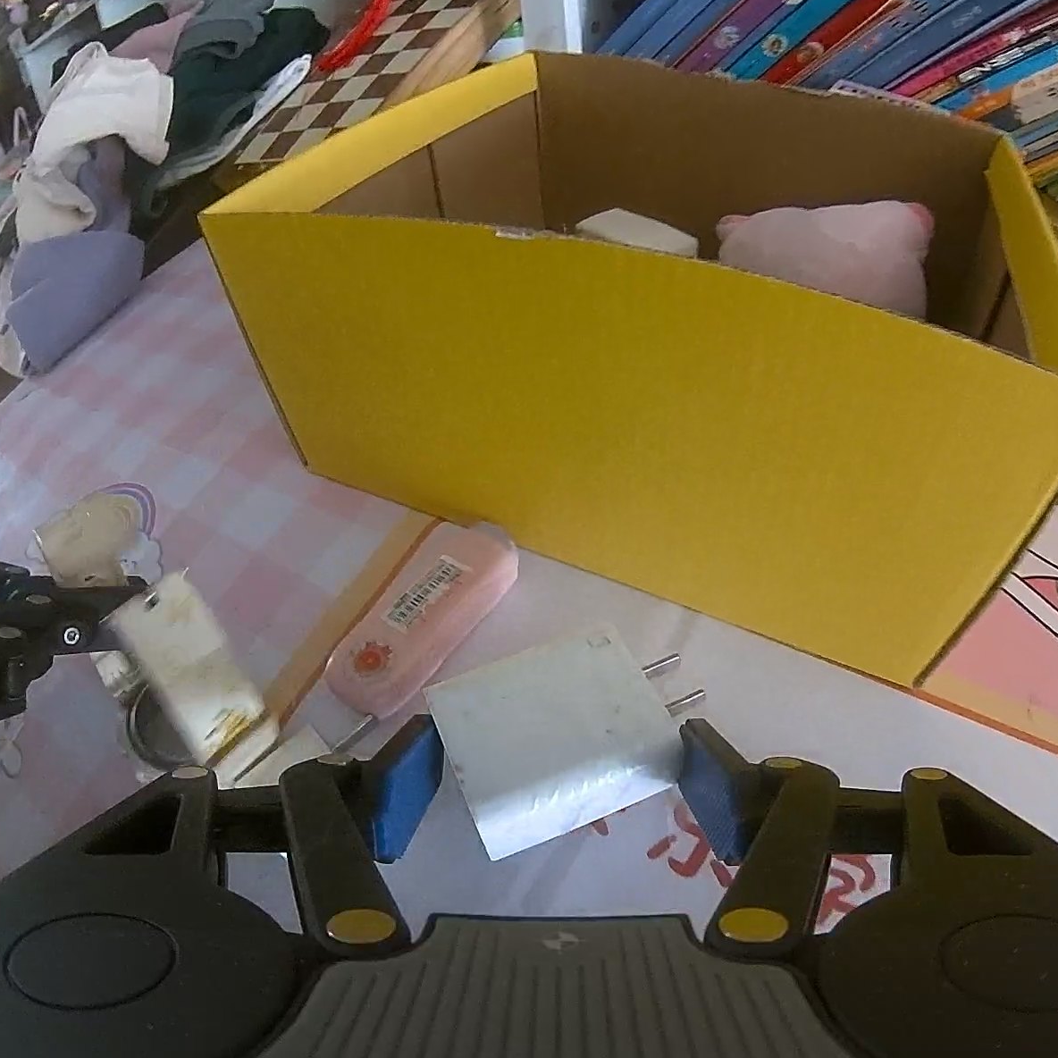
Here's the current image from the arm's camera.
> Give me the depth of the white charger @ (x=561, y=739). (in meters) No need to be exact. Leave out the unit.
0.13
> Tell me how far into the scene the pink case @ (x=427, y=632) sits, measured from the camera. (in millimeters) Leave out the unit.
191
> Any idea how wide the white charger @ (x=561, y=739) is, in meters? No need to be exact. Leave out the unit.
0.05
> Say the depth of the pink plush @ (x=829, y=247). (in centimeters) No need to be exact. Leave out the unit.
22
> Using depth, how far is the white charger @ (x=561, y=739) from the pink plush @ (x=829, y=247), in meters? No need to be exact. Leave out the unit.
0.20
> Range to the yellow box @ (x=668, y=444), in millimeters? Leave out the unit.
154
